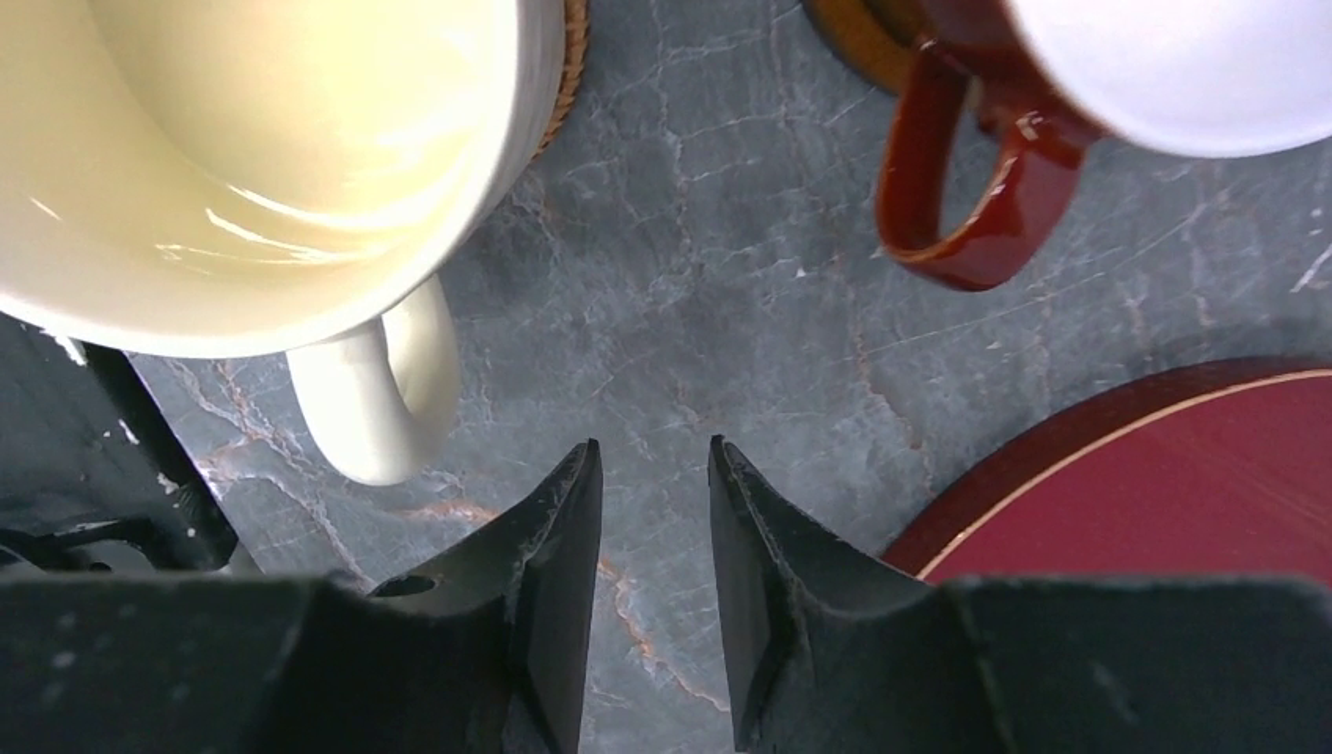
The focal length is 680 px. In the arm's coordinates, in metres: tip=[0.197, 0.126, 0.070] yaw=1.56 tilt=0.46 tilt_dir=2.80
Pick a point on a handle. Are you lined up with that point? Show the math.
Handle: at (376, 384)
Spot straight below the gripper: (623, 341)
Offset right in the picture ≈ -0.050 m
Offset up in the picture ≈ 0.028 m (as if seen from straight overhead; perspective puts the point's pixel below the landing spot)
Picture right, in the arm's axes = (cos(yaw), sin(yaw)) = (cos(1.56), sin(1.56)) = (0.011, 1.000)
Picture up, in the arm's axes = (-sin(yaw), cos(yaw)) = (-1.000, 0.011)
Move = offset right × picture right + offset up × picture up = -0.050 × (0.011, 1.000) + 0.028 × (-1.000, 0.011) = (-0.029, -0.050) m
Target = tip + move = (0.197, 0.126) + (-0.029, -0.050) = (0.168, 0.076) m
Length of the move = √((-0.029)² + (-0.050)²) = 0.058 m
Lined up (within 0.02 m)? 0.058 ≥ 0.02, so no
